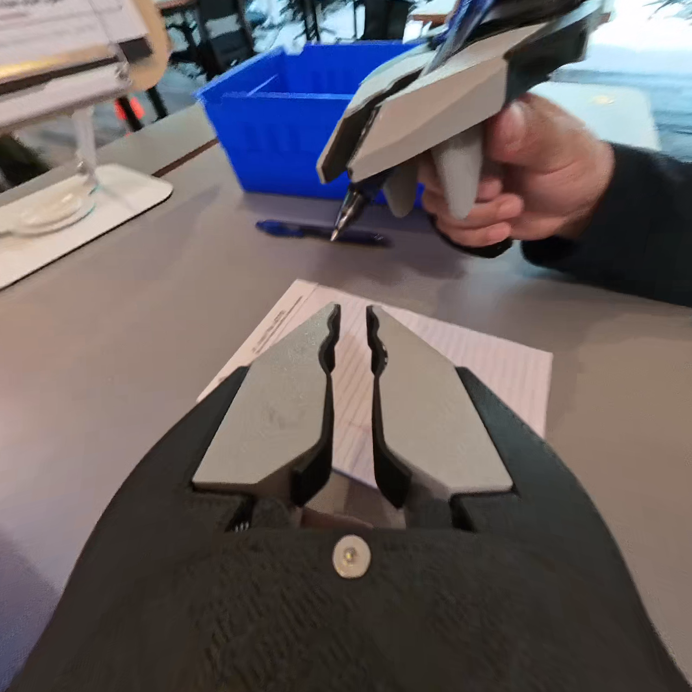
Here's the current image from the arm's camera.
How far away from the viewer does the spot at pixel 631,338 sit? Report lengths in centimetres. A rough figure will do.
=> ~22 centimeters
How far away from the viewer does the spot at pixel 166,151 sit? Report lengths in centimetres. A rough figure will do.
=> ~48 centimeters
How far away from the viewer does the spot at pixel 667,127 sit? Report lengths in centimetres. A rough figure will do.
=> ~204 centimeters
